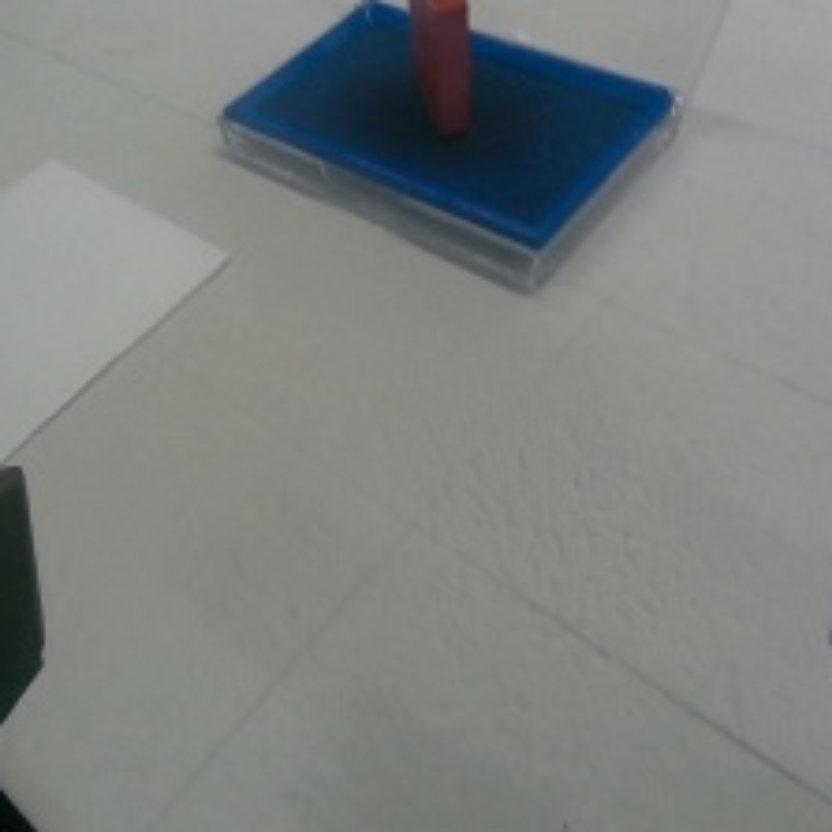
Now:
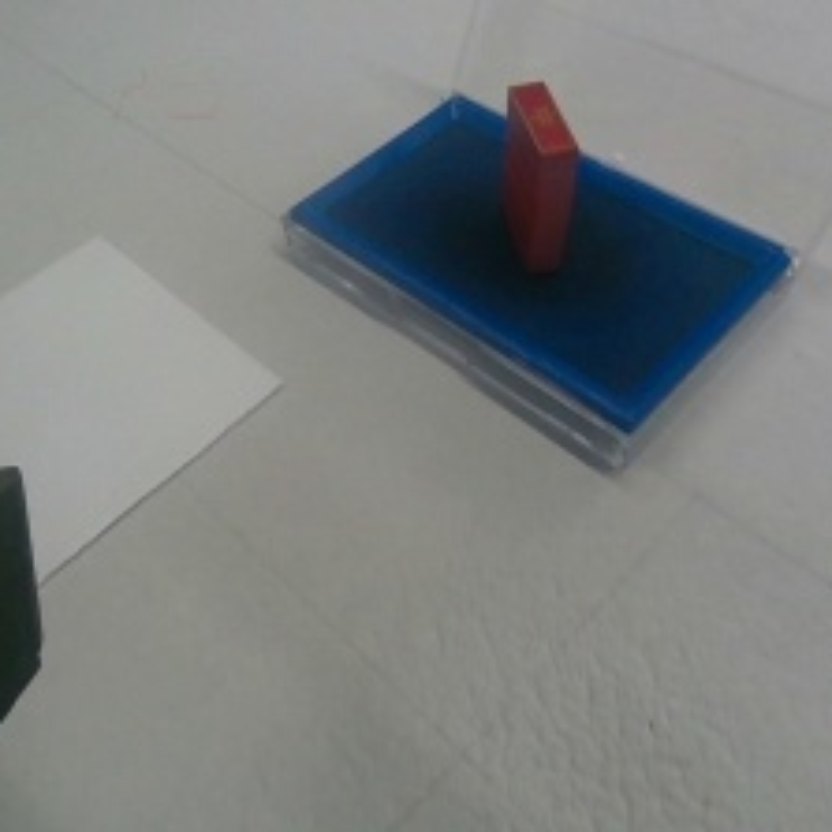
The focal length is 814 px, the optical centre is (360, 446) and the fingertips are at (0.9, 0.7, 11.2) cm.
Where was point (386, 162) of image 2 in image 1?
[309, 62]
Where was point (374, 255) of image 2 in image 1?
[305, 138]
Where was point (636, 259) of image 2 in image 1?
[536, 113]
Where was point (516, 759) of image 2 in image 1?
[460, 522]
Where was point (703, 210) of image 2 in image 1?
[592, 68]
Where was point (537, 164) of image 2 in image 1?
[433, 22]
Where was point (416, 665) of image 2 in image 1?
[366, 462]
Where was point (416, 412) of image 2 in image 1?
[353, 266]
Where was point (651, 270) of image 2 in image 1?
[550, 121]
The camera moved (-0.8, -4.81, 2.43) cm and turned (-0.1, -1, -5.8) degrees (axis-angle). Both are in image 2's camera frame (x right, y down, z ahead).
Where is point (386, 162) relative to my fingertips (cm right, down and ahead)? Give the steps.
In image 1: (309, 62)
Lens distortion: small
Corrected for the turn = (309, 62) rotated by (0.1, 1, 5.8) degrees = (362, 58)
Parallax in y = 58 − 162 = -104 px
Pixels from centre = 58 − 446 = -388 px
Depth = (focal length × move down − pixels from centre × move ahead) / parallax = (814 × (-4.81) − (-388) × 2.43) / (-104) = (-3915.34 − (-942.84)) / (-104) = -2972.5 / (-104) = 28.6 cm
Right of the camera = (x − centre x) × depth / focal length = (386 − 360) × 28.6 / 814 = 0.9 cm
Down from the camera = (y − centre y) × depth / focal length = (162 − 446) × 28.6 / 814 = -10.0 cm
Offset = (right, down, depth) − fingertips = (0.9, -10.0, 28.6) − (0.9, 0.7, 11.2) = (0.0, -10.7, 17.4) cm
Between the fingers? no
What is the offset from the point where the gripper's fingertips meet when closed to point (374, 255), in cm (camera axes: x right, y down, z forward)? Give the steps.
In image 1: (305, 138)
Lens distortion: small
Corrected for the turn = (305, 138) rotated by (0.1, 1, 5.8) degrees = (351, 133)
Parallax in y = 133 − 255 = -122 px
Pixels from centre = 133 − 446 = -313 px
Depth = (focal length × move down − pixels from centre × move ahead) / parallax = (814 × (-4.81) − (-313) × 2.43) / (-122) = (-3915.34 − (-760.59)) / (-122) = -3154.75 / (-122) = 25.9 cm
Right of the camera = (x − centre x) × depth / focal length = (374 − 360) × 25.9 / 814 = 0.4 cm
Down from the camera = (y − centre y) × depth / focal length = (255 − 446) × 25.9 / 814 = -6.1 cm
Offset = (right, down, depth) − fingertips = (0.4, -6.1, 25.9) − (0.9, 0.7, 11.2) = (-0.5, -6.8, 14.7) cm
Between the fingers? no
